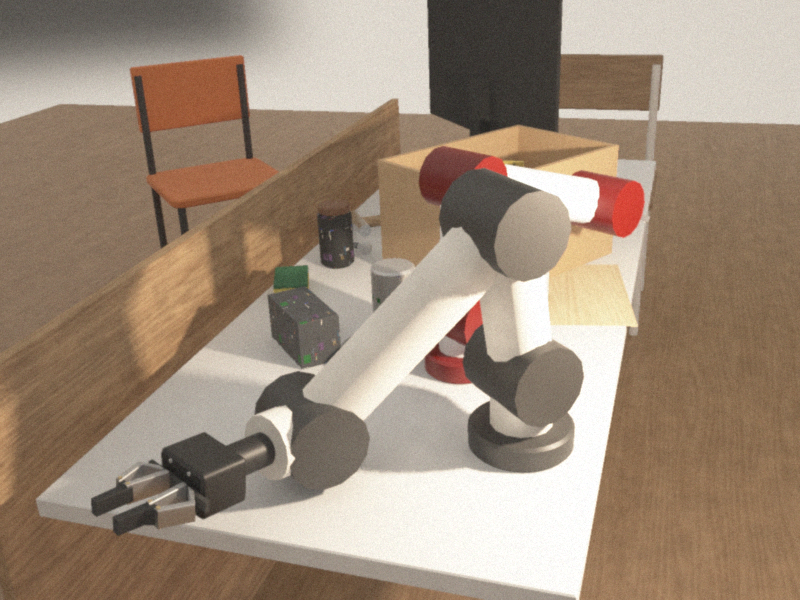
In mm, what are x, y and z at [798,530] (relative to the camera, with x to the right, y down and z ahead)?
(909, 526, 2021)

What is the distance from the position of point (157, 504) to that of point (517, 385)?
0.425m

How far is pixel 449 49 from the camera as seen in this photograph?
221.8 cm

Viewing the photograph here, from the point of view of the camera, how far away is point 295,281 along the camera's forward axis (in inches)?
64.09

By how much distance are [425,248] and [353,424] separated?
2.051 feet

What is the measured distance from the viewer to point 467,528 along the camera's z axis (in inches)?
39.80

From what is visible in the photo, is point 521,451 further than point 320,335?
No

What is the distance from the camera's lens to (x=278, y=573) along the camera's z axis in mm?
1956

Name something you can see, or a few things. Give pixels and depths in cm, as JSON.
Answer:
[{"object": "jar", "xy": [335, 234], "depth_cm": 172.2}, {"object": "box", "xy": [304, 326], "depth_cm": 135.1}]

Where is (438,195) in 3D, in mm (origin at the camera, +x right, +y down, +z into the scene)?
(54, -146, 1237)

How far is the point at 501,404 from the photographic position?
110.2cm

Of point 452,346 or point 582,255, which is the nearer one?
point 452,346

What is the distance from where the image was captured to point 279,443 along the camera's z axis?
40.30 inches

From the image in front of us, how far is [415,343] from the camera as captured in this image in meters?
1.025

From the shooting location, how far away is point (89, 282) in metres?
3.572

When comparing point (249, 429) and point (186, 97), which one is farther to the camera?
point (186, 97)

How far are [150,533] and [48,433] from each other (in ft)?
0.826

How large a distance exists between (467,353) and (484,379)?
46 millimetres
